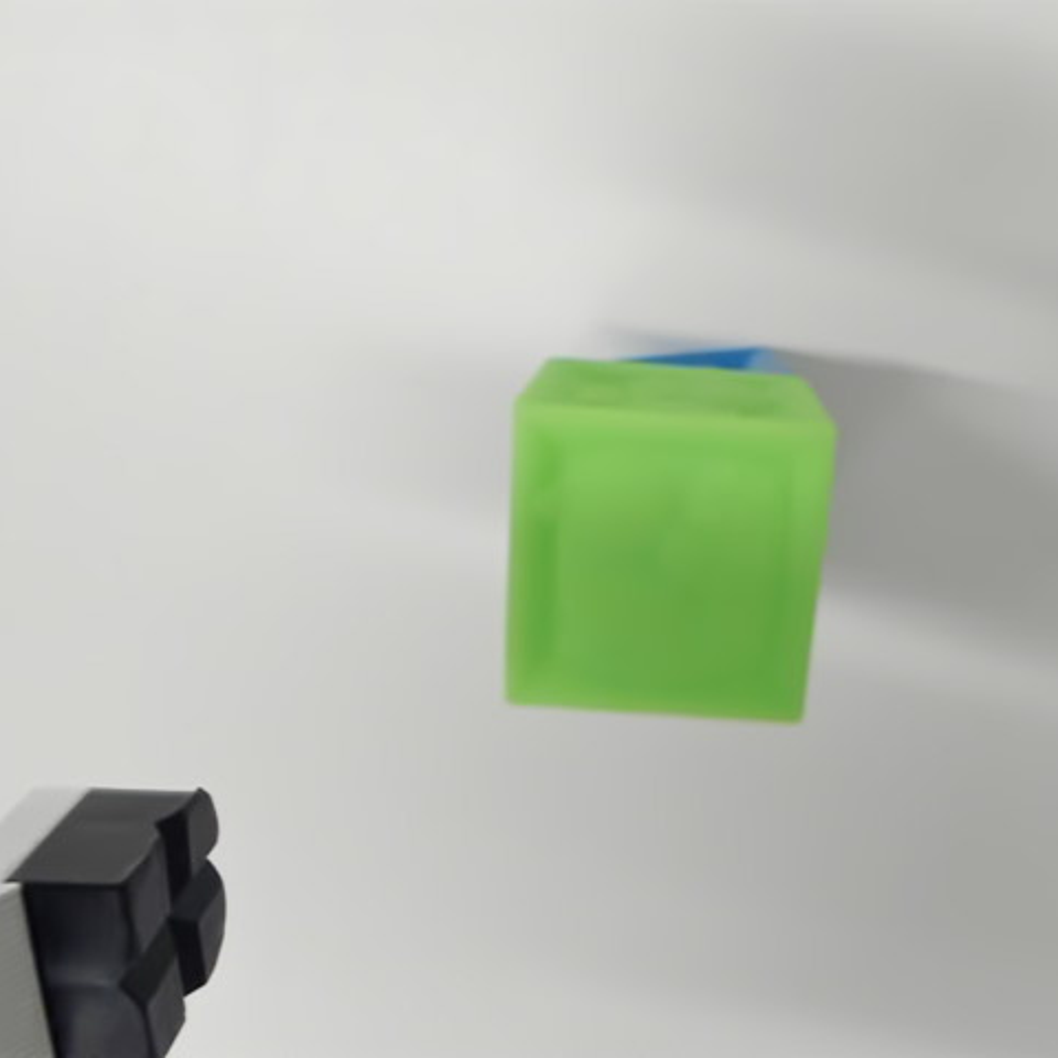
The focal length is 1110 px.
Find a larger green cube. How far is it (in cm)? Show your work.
Pixel: (671, 486)
Edges: (512, 527), (824, 550)
Size in the image = √((824 − 512)² + (550 − 527)²) = 313 px
Physical size ≈ 5.4 cm
Depth = focal length × physical size ÷ size in the image = 1110 × 5.4 ÷ 313 = 19.2 cm
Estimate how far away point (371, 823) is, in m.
0.326
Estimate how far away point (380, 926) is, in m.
0.337
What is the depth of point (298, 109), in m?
0.269
